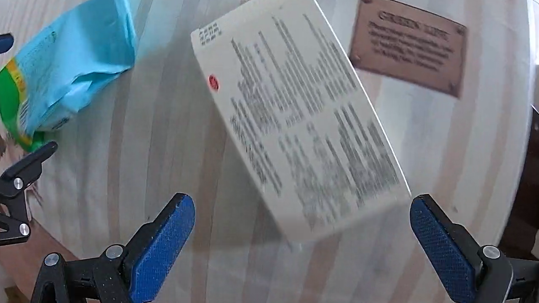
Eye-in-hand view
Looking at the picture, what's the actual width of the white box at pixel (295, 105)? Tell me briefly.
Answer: 7.2 cm
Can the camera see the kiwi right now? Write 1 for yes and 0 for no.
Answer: 0
